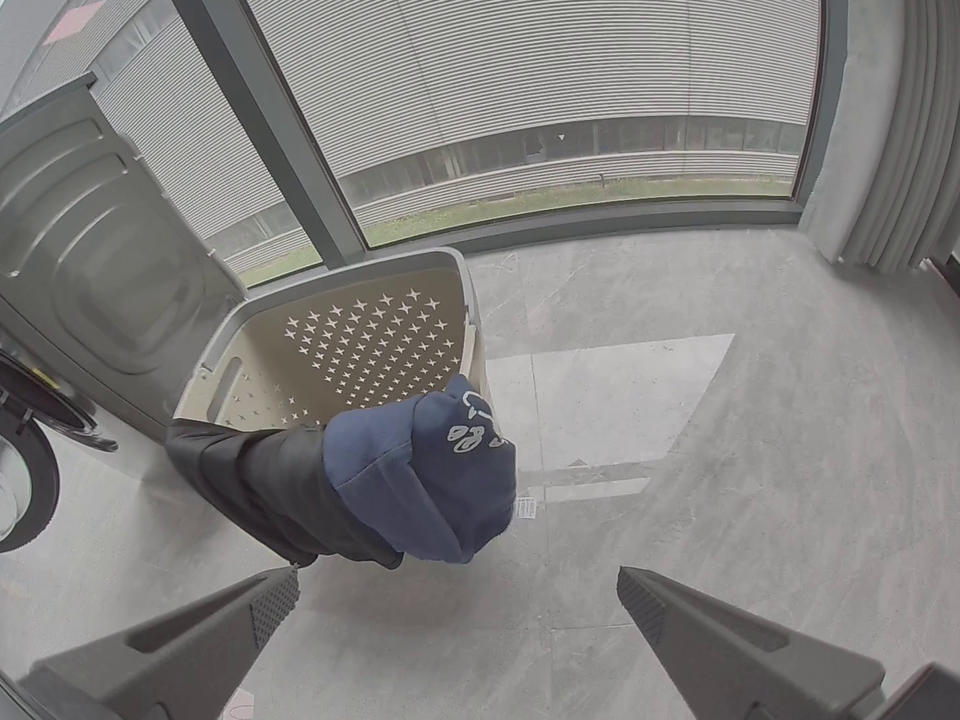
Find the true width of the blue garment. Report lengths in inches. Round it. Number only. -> 6
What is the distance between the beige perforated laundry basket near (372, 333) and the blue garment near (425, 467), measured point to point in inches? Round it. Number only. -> 12
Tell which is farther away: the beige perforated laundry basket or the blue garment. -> beige perforated laundry basket
